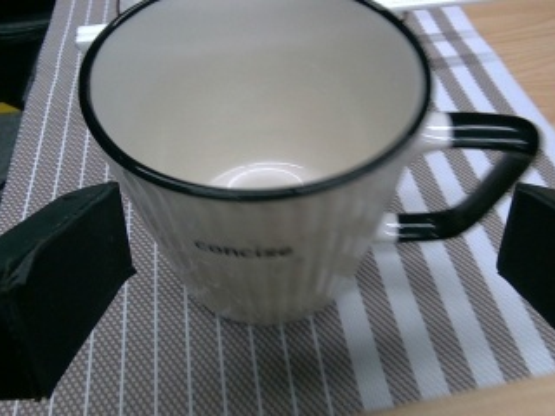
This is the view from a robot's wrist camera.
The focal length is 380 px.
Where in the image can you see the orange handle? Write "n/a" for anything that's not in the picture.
n/a
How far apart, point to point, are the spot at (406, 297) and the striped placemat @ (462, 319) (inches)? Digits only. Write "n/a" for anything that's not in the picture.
1.0
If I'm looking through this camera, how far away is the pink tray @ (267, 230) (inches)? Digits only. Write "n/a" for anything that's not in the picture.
n/a
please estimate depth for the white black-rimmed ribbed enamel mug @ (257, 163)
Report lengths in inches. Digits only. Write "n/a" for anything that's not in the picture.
6.9
